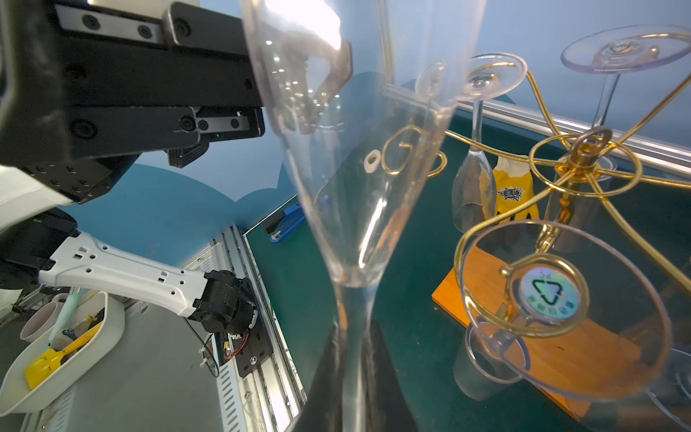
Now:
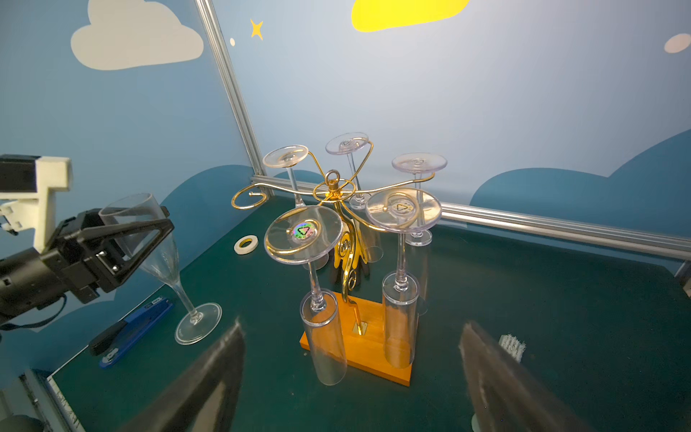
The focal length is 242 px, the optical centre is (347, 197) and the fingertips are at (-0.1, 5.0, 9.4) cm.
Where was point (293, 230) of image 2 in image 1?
[523, 282]
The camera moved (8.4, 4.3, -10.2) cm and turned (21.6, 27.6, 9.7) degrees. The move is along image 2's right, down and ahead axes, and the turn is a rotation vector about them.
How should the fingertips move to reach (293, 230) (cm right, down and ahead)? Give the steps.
Same point in image 1: (523, 282)
Lens distortion: small
With the camera's turn undone = (523, 282) rotated by (-21.6, -27.6, -9.7) degrees = (416, 348)
Parallax in x = 416 − 293 = 123 px
Pixels from centre = 416 − 347 = 69 px
Depth = (focal length × move right − pixels from centre × move ahead) / parallax = (242 × 8.4 − 69 × (-10.2)) / 123 = (2032.8 − (-703.8)) / 123 = 2736.6 / 123 = 22.2 cm
Right of the camera = (x − centre x) × depth / focal length = (293 − 347) × 22.2 / 242 = -5.0 cm
Down from the camera = (y − centre y) × depth / focal length = (230 − 197) × 22.2 / 242 = 3.0 cm
From the fingertips = (right, down, depth) − fingertips = (-5.0, 3.0, 22.2) − (-0.1, 5.0, 9.4) = (-4.9, -2.0, 12.8) cm
If I closed now, would that point be between the fingertips? no
